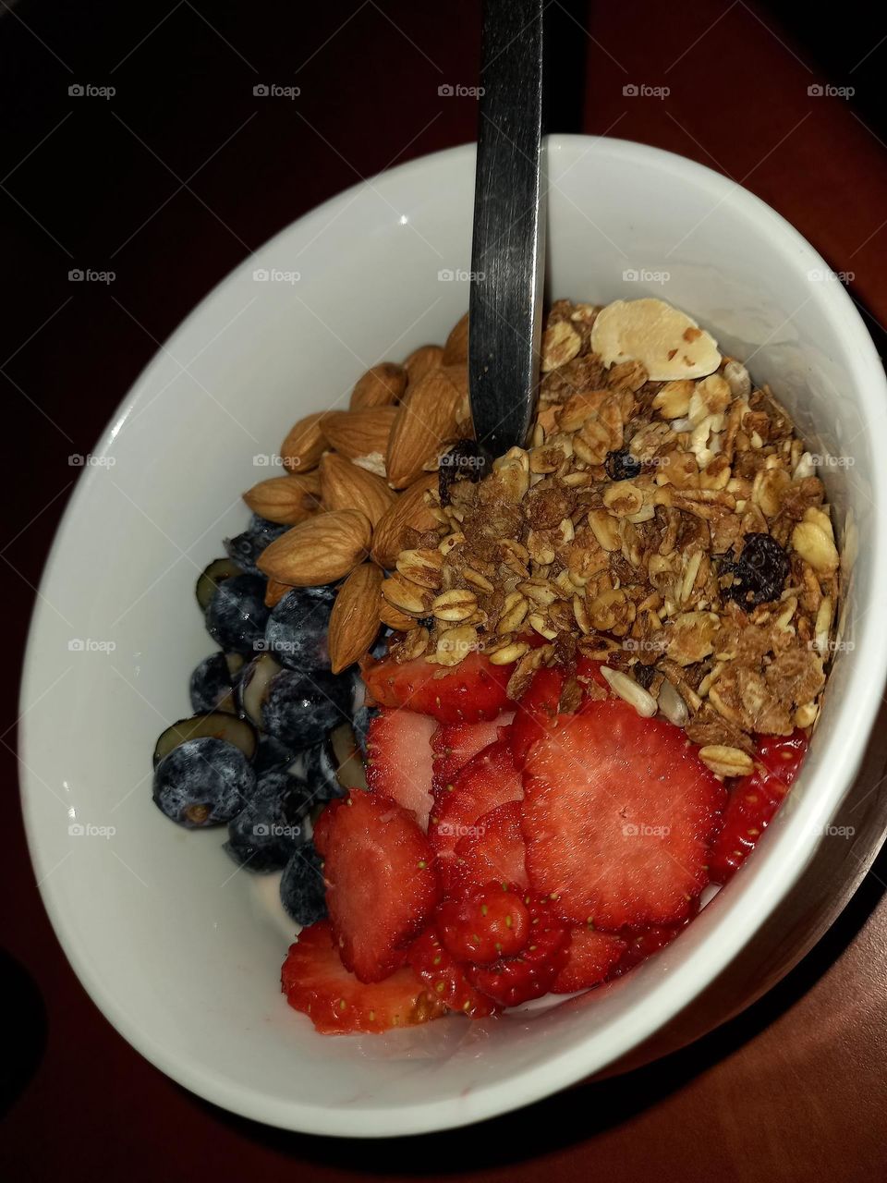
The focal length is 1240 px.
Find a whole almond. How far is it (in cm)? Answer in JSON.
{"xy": [426, 423], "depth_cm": 21.6}
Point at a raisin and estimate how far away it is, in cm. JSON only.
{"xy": [756, 570], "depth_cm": 18.6}
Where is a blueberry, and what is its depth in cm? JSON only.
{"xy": [270, 823], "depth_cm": 21.1}
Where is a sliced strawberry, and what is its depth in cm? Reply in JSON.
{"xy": [617, 818], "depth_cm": 18.7}
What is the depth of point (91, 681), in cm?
20.6
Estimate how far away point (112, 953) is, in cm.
18.9
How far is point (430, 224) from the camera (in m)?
0.216
